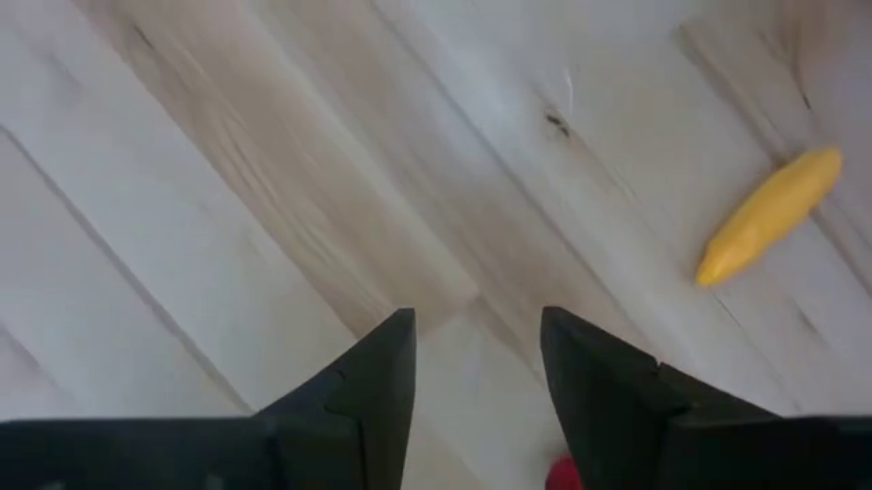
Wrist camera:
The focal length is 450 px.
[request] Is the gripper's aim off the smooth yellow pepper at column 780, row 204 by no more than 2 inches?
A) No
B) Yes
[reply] A) No
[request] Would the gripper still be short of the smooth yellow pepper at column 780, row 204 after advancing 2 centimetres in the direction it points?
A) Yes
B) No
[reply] A) Yes
